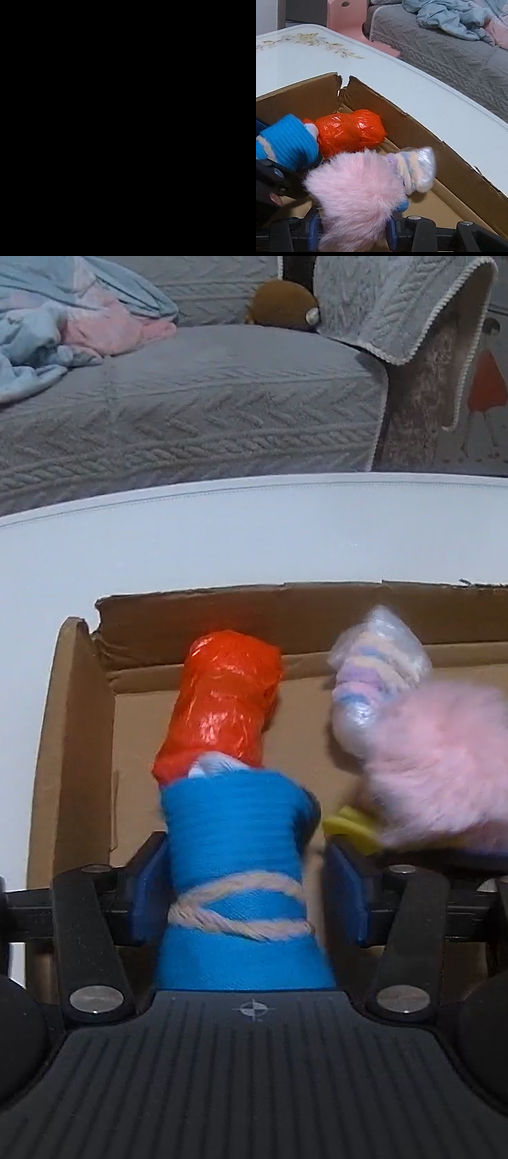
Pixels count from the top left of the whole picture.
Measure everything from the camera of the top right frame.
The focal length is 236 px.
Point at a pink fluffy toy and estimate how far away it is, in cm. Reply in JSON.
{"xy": [354, 201], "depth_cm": 10.8}
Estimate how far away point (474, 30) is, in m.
0.86
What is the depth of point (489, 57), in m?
0.81
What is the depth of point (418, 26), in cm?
91.6
